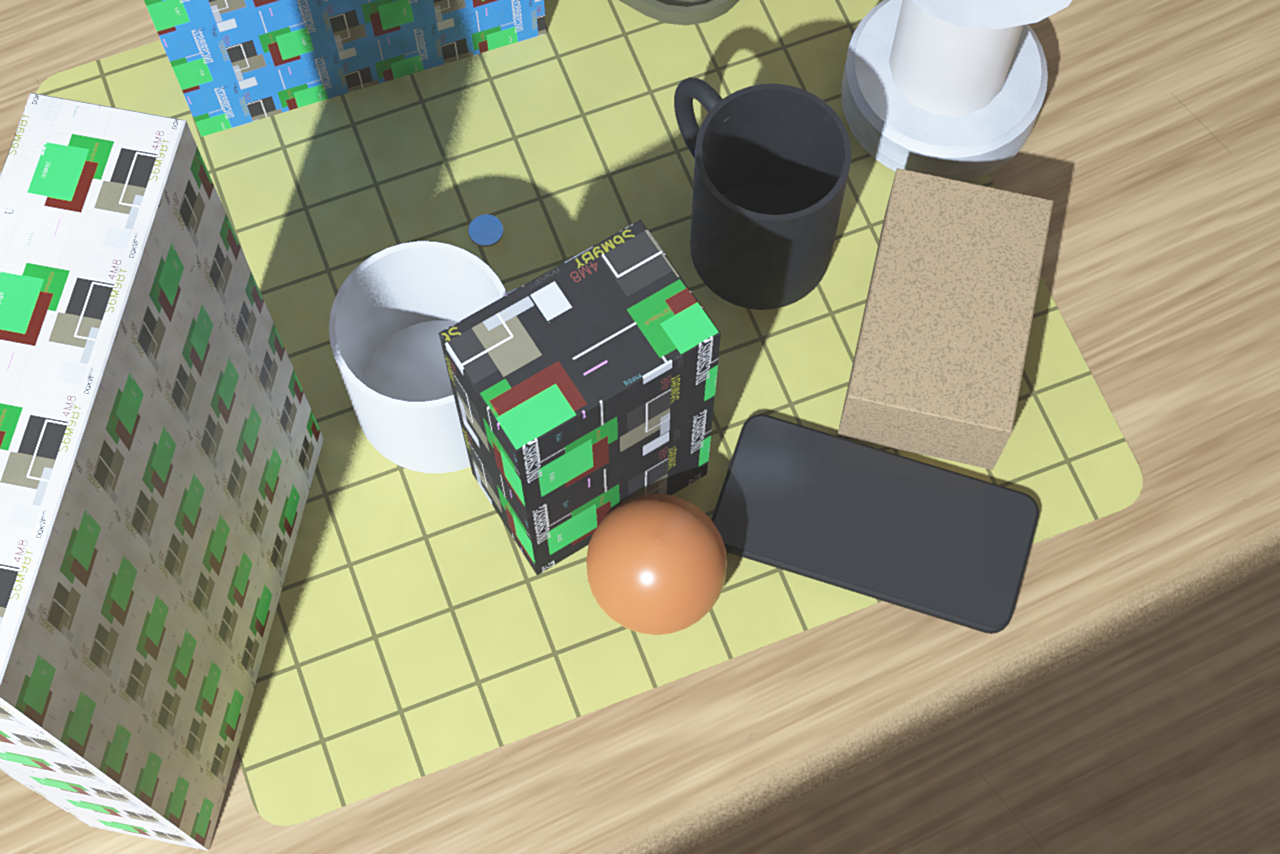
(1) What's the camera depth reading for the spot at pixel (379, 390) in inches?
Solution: About 37.9 inches
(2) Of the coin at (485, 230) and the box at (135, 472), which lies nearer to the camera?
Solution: The box
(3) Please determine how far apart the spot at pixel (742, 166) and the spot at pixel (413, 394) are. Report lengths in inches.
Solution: About 8.1 inches
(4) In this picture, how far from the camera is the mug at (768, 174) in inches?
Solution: About 39.2 inches
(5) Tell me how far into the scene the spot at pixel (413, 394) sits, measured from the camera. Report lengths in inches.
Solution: About 37.9 inches
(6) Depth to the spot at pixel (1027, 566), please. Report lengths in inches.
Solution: About 36.8 inches
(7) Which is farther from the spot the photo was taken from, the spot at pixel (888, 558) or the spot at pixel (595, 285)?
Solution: The spot at pixel (888, 558)
